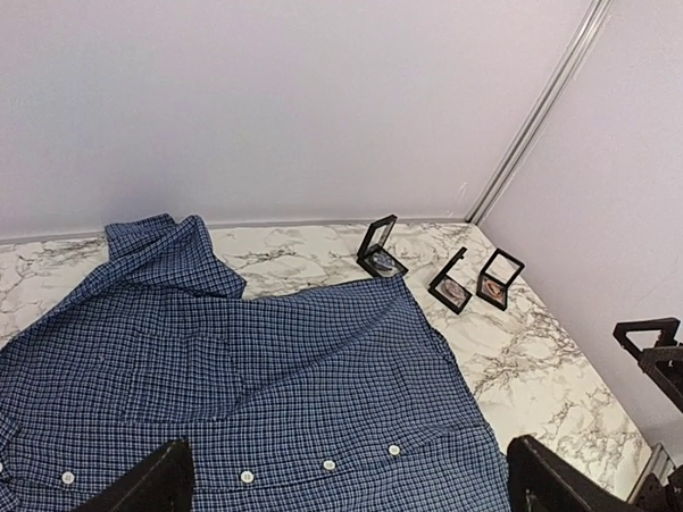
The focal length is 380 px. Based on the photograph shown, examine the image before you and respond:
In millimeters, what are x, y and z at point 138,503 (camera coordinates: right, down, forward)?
(-45, 54, 63)

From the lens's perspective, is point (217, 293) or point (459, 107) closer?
point (217, 293)

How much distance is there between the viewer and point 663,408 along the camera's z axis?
557 millimetres

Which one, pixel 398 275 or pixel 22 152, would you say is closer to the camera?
pixel 22 152

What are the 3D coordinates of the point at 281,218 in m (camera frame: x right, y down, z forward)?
(-0.108, -0.067, 0.678)

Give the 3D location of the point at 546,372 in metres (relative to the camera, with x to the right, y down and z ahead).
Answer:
(0.371, 0.211, 0.606)

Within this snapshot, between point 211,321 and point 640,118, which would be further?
point 640,118

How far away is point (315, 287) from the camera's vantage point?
1.876ft

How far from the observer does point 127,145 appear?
0.45 m

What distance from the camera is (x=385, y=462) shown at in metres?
0.39

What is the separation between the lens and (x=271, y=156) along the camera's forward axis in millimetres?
577

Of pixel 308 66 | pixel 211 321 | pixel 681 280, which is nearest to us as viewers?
pixel 211 321

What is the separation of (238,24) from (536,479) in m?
0.51

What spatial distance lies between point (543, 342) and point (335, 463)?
50.8cm

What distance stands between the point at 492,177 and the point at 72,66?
35.06 inches

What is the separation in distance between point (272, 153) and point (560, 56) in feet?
2.22

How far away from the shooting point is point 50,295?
387 millimetres

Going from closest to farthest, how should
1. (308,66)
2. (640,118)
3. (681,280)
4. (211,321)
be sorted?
(211,321) → (308,66) → (681,280) → (640,118)

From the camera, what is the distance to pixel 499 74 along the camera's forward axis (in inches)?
25.97

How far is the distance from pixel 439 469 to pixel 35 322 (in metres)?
0.50

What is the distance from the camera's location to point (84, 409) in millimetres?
306

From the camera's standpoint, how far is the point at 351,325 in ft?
1.77

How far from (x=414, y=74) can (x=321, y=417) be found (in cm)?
53.4
